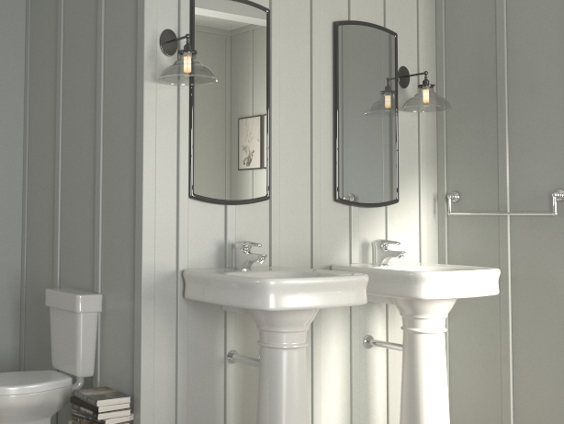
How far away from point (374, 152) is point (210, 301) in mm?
1304

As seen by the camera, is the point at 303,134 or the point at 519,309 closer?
the point at 303,134

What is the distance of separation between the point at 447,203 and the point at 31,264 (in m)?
2.11

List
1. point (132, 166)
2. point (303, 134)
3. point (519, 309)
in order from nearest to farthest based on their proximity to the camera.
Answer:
point (132, 166), point (303, 134), point (519, 309)

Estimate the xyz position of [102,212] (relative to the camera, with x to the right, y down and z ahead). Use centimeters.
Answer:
(-76, 1, 338)

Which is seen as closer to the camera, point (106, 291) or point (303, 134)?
point (106, 291)

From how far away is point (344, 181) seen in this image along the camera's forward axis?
151 inches

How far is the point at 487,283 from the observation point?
11.9ft

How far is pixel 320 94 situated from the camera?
3741 mm

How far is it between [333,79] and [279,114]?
39 cm

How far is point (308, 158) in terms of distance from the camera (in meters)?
3.71

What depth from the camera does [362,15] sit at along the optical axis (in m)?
3.95

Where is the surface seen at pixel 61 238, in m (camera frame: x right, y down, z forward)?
(-1.02, 0.13, 3.68)

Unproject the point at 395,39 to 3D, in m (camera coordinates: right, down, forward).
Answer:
(0.55, -0.85, 4.06)

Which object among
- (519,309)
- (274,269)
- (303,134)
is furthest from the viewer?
(519,309)

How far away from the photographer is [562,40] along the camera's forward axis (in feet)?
12.5

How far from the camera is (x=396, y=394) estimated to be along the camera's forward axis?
4074 mm

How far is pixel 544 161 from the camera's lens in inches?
153

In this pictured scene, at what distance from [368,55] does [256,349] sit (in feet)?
4.90

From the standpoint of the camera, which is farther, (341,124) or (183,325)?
(341,124)

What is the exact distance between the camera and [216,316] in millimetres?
3364

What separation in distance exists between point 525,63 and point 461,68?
351mm

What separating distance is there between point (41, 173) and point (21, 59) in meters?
0.63
